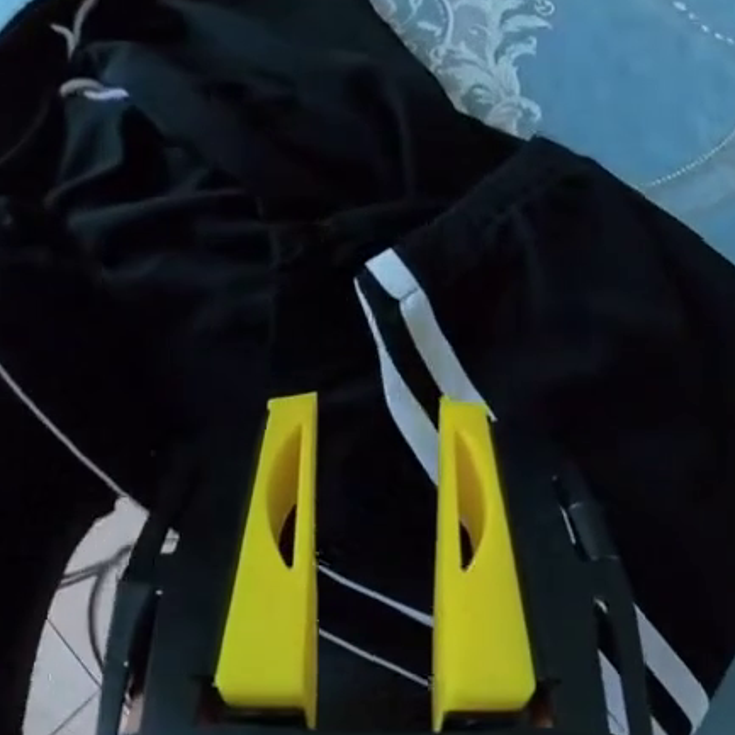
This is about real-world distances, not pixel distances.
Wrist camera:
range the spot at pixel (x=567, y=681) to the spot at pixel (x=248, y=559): 2.1 in
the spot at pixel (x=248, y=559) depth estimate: 2.9 in
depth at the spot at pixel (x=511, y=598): 2.7 in
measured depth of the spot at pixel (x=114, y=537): 40.4 in
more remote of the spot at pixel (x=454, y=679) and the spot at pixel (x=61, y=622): The spot at pixel (x=61, y=622)
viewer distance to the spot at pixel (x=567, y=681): 2.2 in
